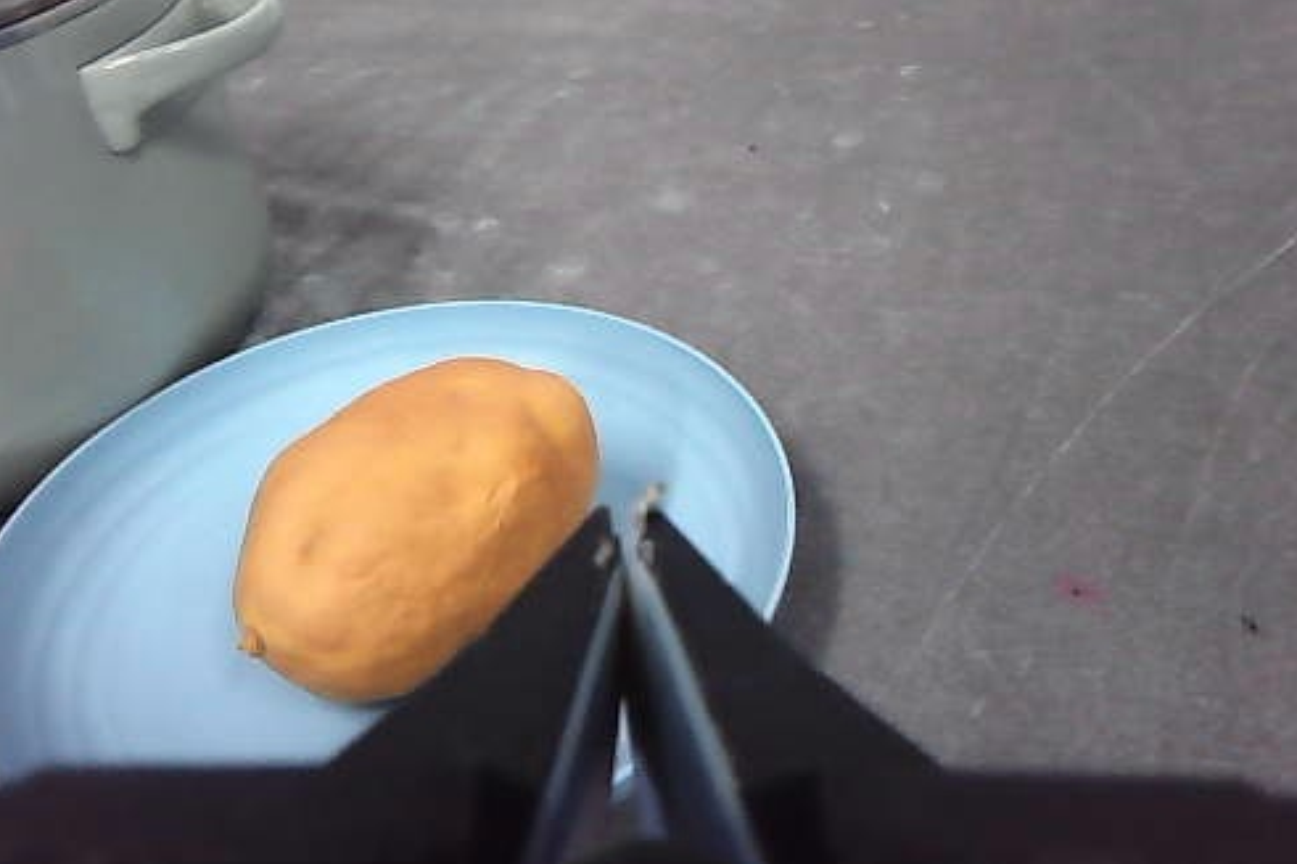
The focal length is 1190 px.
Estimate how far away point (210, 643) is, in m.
0.291
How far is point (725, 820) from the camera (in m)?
0.080
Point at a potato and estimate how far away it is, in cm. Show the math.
Pixel: (402, 521)
Edge pixels: (271, 665), (535, 370)
Size in pixels = √((535 − 271)² + (665 − 370)²) = 396 px
True size ≈ 8.8 cm
Depth = focal length × true size / size in pixels = 1190 × 8.8 / 396 = 26.4 cm
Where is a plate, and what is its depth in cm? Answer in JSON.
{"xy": [96, 656], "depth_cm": 28.9}
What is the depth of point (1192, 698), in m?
0.256
